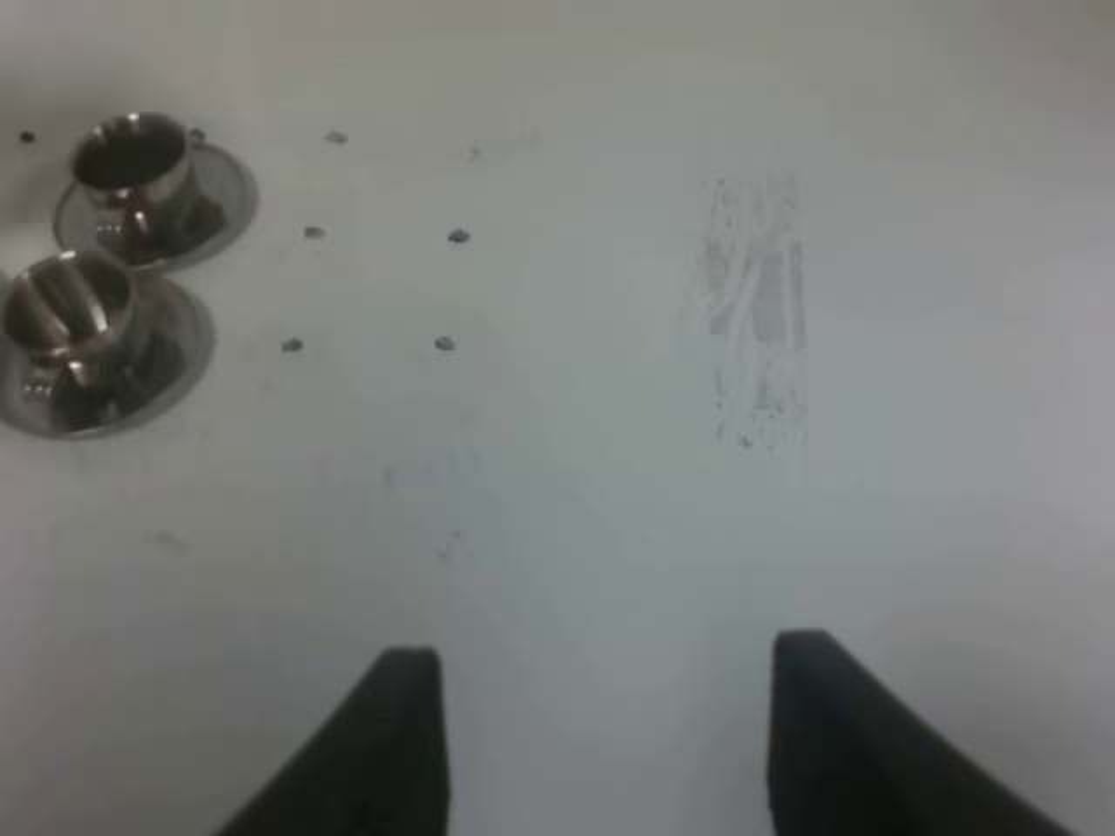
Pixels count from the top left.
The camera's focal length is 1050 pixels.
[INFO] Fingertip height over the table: 235 mm.
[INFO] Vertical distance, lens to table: 349 mm.
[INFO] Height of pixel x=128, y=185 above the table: 26 mm.
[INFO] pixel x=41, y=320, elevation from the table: 26 mm.
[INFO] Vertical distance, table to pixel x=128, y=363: 17 mm.
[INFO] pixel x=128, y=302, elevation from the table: 35 mm.
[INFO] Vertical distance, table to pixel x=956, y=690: 0 mm.
